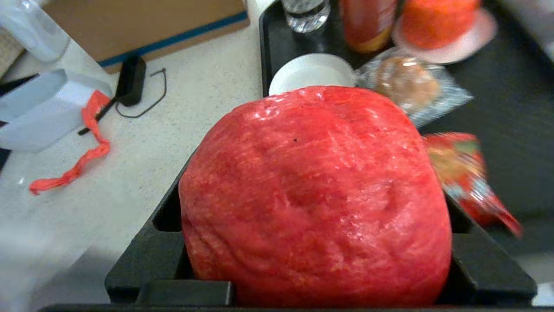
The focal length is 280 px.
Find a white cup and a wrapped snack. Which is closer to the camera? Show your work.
White cup: pixel (311, 72), depth ≈ 37.0 cm
Wrapped snack: pixel (406, 82), depth ≈ 28.9 cm
Depths: 28.9 < 37.0
Answer: wrapped snack
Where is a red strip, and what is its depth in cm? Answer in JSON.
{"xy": [103, 149], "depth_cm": 39.6}
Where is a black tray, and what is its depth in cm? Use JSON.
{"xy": [497, 87], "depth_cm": 29.7}
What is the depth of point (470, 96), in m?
0.298
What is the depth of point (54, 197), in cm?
38.7
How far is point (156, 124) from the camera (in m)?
0.407
